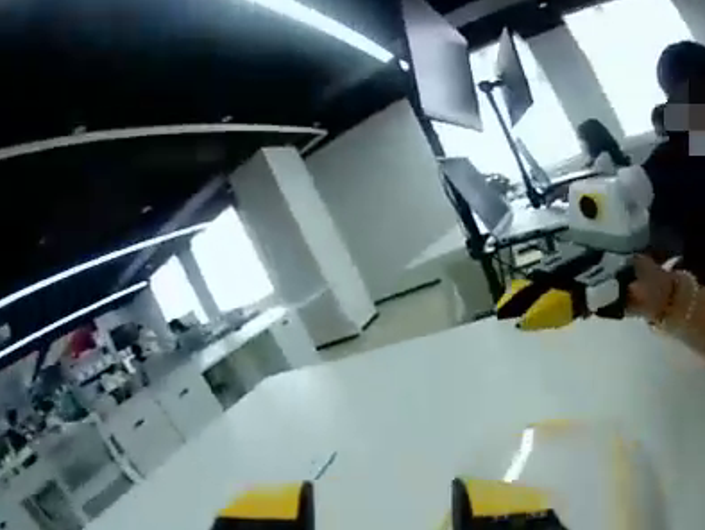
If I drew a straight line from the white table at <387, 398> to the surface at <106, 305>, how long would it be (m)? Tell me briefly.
Best guess: 6.59 metres.

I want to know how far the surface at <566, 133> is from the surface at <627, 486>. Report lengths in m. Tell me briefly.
~4.52 metres

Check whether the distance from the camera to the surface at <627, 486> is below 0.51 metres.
yes

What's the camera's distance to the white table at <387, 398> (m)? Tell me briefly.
0.67 metres or so.

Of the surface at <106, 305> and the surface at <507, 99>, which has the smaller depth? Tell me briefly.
The surface at <507, 99>, it seems.

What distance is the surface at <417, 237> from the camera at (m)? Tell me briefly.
The depth is 4.73 metres.

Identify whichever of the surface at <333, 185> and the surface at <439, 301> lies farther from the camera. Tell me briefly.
I think the surface at <333, 185>.

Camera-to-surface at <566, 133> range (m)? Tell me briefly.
Estimated at 3.73 metres.

